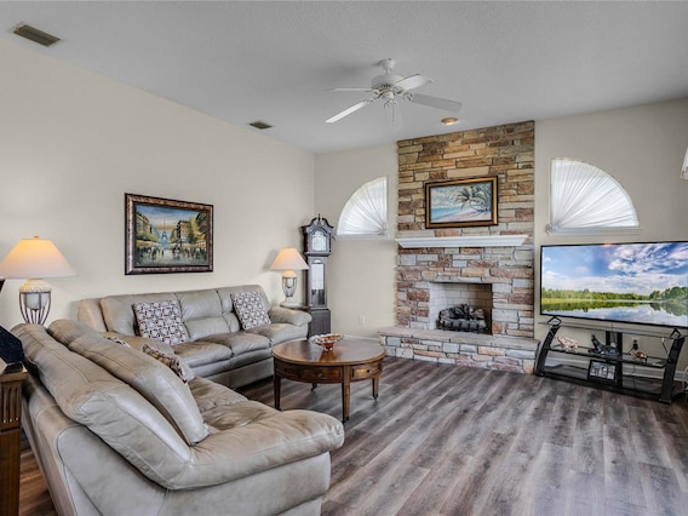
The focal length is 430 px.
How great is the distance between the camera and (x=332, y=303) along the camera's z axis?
6776 mm

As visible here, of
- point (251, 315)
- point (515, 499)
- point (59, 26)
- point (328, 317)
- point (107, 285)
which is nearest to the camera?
point (515, 499)

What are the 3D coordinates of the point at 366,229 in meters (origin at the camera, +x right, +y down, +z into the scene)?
(0.34, -0.43, 6.55)

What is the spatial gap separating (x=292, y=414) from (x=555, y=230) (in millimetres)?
4306

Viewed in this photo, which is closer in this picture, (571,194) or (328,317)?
(571,194)

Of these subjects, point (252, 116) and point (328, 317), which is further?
point (328, 317)

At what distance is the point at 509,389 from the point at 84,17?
470 centimetres

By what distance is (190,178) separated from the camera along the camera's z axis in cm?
489

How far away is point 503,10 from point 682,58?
1838mm

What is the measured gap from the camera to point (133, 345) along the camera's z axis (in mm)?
3305

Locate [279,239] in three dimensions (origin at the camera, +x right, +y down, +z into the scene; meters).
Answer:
(-0.93, -0.27, 6.20)

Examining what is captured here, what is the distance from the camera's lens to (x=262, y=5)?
9.31 ft

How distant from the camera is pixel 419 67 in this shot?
3730 mm

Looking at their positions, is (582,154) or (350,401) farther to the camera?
(582,154)

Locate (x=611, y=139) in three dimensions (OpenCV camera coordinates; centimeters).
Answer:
(298, -132, 485)

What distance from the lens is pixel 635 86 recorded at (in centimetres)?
415

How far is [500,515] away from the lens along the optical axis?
2.15 metres

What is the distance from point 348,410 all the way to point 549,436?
146cm

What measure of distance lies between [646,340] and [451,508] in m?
3.57

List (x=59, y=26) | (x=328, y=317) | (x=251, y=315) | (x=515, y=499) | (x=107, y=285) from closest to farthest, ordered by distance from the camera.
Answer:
(x=515, y=499), (x=59, y=26), (x=107, y=285), (x=251, y=315), (x=328, y=317)

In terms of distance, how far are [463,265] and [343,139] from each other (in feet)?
7.86

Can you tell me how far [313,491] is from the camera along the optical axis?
6.08 feet

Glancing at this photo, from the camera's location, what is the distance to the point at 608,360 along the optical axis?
14.1ft
